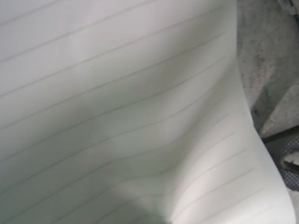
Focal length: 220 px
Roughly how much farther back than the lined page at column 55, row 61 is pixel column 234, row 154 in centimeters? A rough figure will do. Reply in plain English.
How much farther pixel column 234, row 154 is than the lined page at column 55, row 61 from the camera: 3cm.
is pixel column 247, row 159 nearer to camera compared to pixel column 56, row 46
No.
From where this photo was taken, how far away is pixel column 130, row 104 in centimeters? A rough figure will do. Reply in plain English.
Pixel column 130, row 104 lies at roughly 8cm from the camera.
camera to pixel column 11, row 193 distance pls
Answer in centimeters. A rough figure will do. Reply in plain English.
The distance from the camera to pixel column 11, row 193 comes out to 7cm.
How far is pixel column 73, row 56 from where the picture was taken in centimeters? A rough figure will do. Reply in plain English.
Seen from the camera, pixel column 73, row 56 lies at a depth of 7cm.
